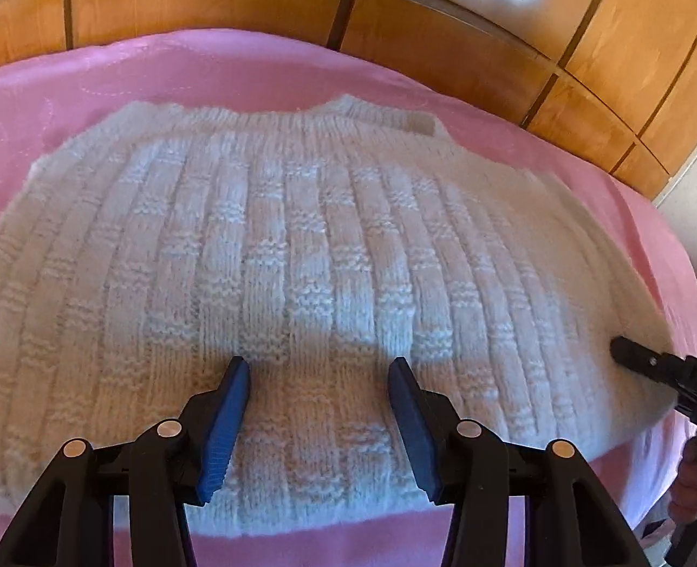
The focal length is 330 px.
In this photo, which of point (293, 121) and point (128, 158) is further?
point (293, 121)

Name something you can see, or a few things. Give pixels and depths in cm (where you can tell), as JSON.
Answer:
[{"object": "pink bedspread", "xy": [222, 63], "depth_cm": 26.7}, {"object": "glossy wooden panelled wall", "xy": [428, 3]}]

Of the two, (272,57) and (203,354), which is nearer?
(203,354)

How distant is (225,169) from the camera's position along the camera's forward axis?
5.91 inches

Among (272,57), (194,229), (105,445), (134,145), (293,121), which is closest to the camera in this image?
(105,445)

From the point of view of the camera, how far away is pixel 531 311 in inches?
5.67

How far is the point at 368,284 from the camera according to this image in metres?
0.128

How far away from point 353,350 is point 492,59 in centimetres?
51.4

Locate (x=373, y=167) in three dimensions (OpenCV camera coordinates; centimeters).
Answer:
(1.4, -6.4, 17.7)

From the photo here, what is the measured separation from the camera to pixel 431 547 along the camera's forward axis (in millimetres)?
101

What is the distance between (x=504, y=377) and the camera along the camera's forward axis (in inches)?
4.79

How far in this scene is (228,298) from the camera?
0.114 m

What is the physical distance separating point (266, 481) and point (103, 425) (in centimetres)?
5.5

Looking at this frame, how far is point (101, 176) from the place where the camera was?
0.129 m

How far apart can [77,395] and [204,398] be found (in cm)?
5.0

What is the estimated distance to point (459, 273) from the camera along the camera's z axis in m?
0.143

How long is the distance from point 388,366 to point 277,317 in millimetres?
43

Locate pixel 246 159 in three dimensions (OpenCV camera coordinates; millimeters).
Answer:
(-52, -64, 158)
